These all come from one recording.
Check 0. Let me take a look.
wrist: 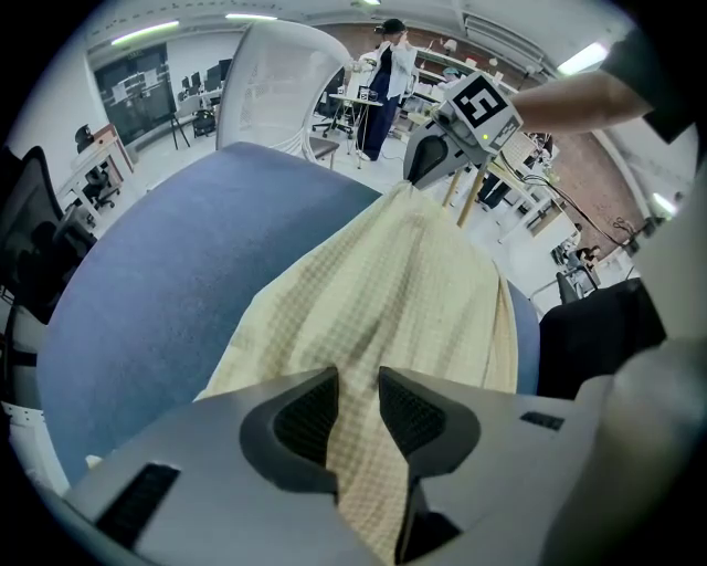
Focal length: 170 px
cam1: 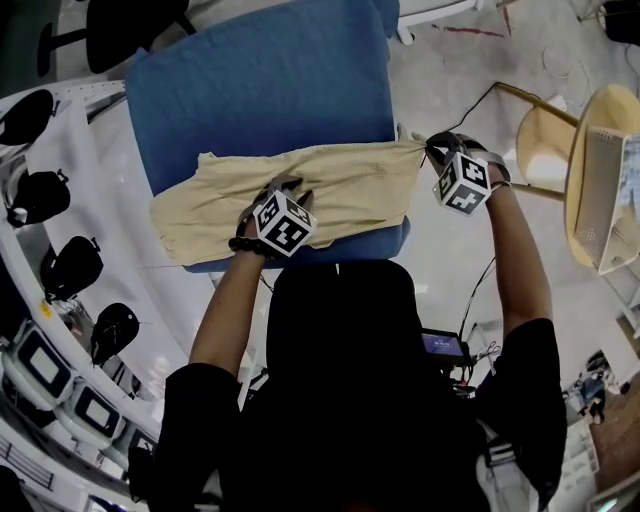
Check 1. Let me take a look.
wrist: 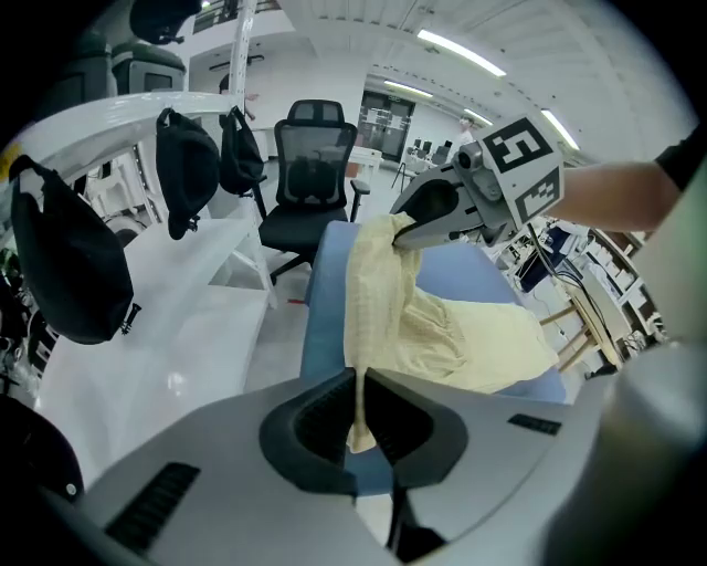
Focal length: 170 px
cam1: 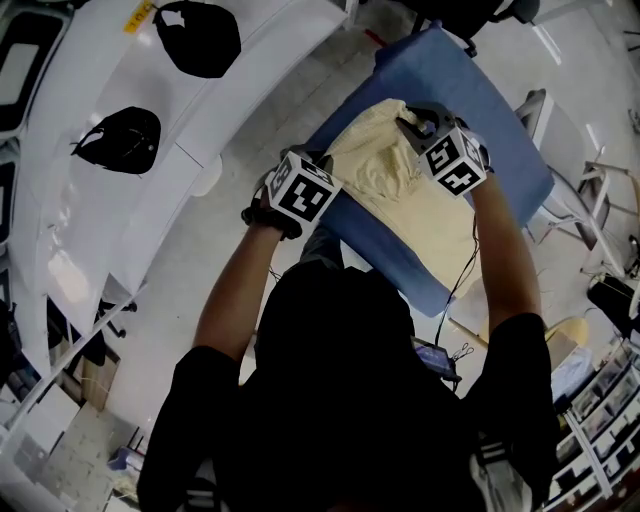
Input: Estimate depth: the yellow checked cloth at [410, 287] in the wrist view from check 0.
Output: 5.5 in
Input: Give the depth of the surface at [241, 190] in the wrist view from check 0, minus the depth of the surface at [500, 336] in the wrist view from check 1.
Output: -5.1 in
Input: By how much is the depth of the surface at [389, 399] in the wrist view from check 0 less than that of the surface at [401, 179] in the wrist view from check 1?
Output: 136.7 in
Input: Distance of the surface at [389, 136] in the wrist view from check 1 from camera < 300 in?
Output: Yes
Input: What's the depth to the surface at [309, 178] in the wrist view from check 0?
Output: 7.8 in
